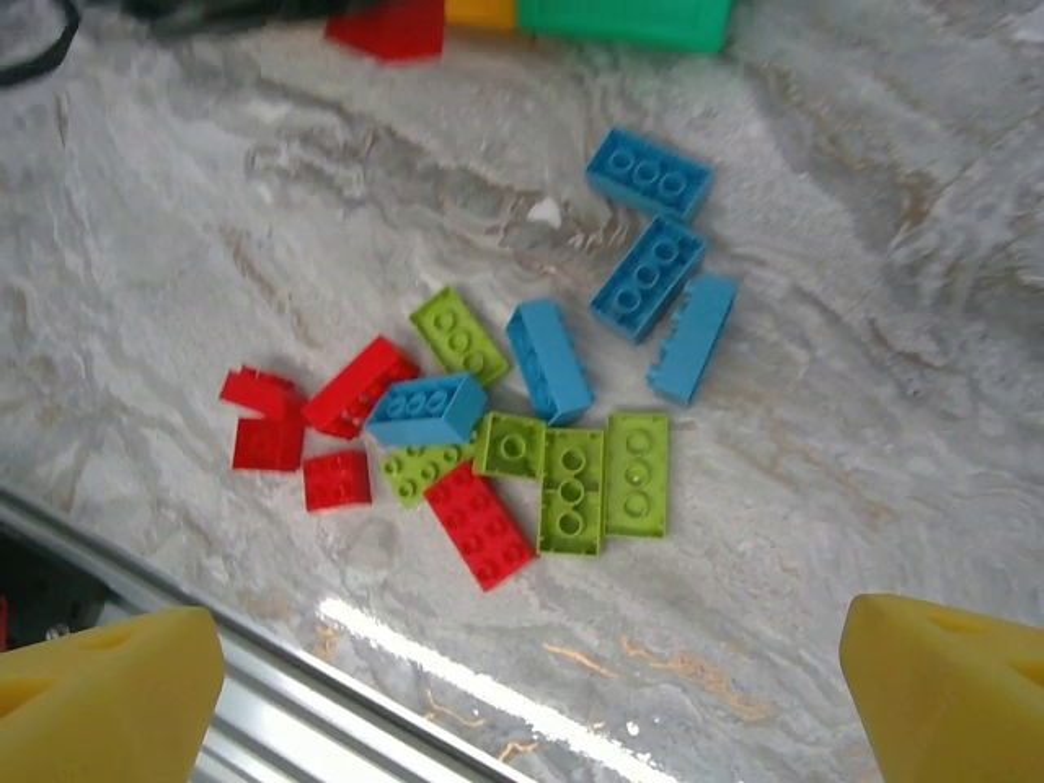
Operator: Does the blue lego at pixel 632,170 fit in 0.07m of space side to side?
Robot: yes
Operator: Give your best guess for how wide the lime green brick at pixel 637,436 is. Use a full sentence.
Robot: Edge to edge, the lime green brick at pixel 637,436 spans 0.031m.
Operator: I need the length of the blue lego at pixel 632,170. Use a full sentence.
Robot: Based on the photo, the length of the blue lego at pixel 632,170 is estimated at 0.066m.
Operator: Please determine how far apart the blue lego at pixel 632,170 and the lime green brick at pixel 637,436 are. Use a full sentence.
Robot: The Euclidean distance from the blue lego at pixel 632,170 to the lime green brick at pixel 637,436 measures 0.147m.
